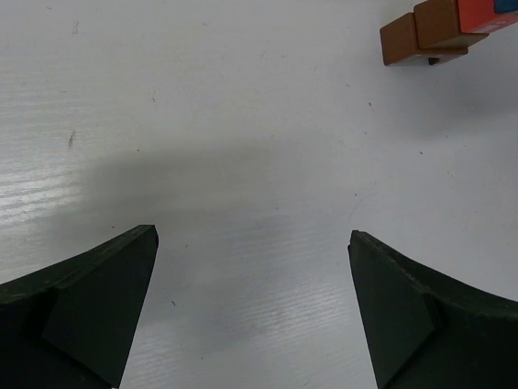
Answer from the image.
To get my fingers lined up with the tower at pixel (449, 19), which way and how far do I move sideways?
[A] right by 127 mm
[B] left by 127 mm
A
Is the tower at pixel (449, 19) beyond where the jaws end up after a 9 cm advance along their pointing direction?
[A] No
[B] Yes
B
